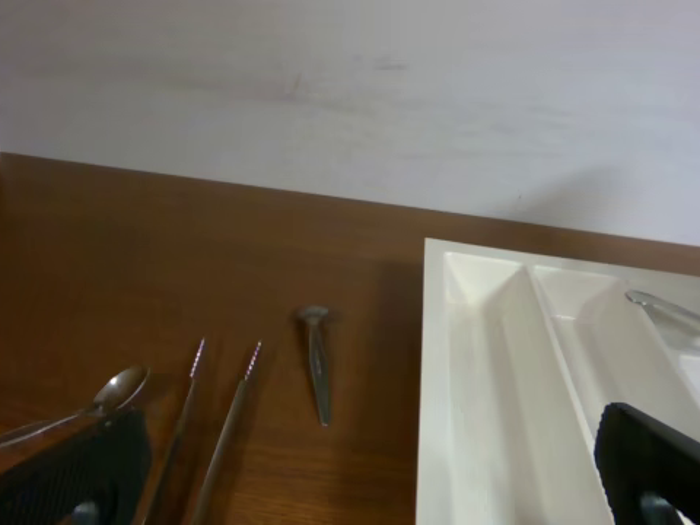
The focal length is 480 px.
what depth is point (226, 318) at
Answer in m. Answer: Point (226, 318) sits about 0.386 m away.
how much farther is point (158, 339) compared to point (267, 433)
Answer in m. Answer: Estimated 0.067 m.
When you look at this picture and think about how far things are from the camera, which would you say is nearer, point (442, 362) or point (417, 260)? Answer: I'd say point (442, 362).
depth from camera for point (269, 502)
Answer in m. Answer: It's roughly 0.253 m from the lens.
